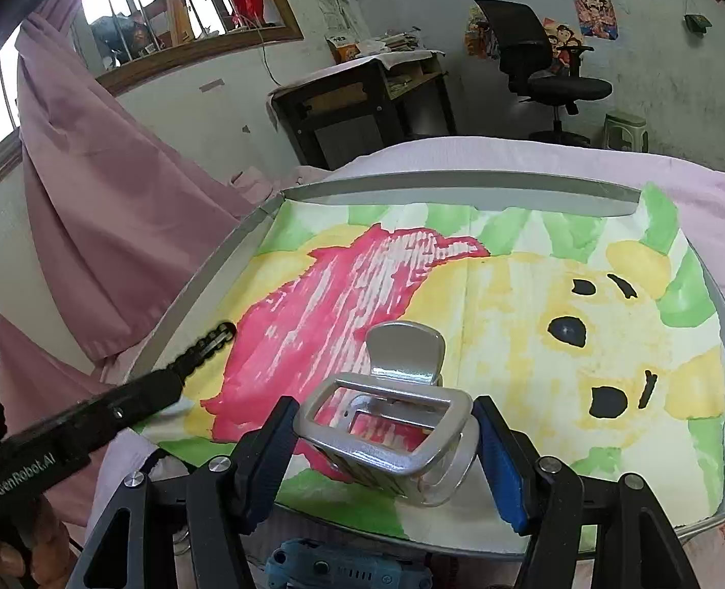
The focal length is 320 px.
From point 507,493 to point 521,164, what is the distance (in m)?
0.399

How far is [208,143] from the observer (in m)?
0.711

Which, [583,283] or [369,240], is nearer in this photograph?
[583,283]

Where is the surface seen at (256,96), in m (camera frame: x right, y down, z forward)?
(-0.356, -0.655, 0.841)

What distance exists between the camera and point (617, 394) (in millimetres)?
105

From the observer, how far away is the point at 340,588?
0.060 metres

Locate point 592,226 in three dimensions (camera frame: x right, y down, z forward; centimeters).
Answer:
(17.8, -5.8, 19.4)

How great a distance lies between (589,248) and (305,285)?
0.681 ft

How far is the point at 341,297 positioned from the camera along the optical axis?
0.201 metres

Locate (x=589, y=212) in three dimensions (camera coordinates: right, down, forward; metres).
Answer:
(0.185, -0.073, 0.203)

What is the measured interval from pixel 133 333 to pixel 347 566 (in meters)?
0.600

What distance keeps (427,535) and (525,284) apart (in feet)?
0.488

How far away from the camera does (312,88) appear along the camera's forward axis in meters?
0.829

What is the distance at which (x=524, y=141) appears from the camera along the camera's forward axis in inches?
16.07

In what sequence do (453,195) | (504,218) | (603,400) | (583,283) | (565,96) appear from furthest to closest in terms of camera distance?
(565,96) → (453,195) → (504,218) → (583,283) → (603,400)

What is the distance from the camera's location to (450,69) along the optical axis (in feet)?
4.992

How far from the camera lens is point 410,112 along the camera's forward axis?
5.791 feet

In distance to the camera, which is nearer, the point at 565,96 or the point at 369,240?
the point at 369,240

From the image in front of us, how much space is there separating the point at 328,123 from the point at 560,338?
101.1cm

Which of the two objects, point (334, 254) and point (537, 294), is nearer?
point (537, 294)

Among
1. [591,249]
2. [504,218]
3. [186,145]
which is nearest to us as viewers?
[591,249]

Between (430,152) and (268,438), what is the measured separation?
44.6 centimetres

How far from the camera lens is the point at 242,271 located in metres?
0.255
